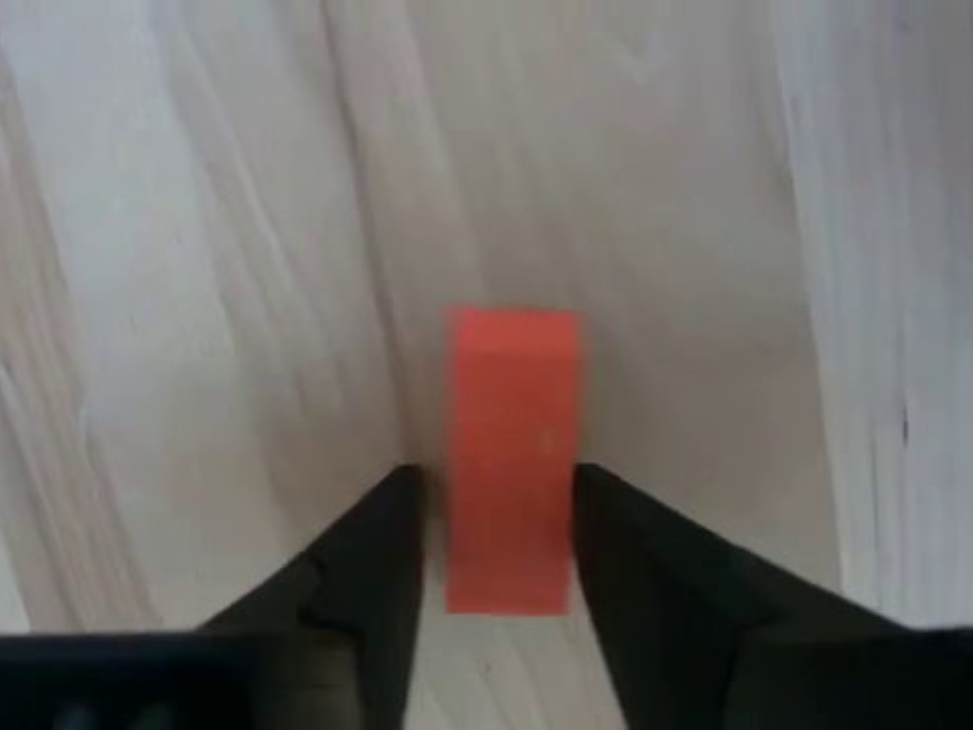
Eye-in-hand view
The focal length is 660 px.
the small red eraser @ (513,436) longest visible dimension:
4.5 cm
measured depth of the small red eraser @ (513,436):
9.4 cm
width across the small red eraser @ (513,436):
1.8 cm
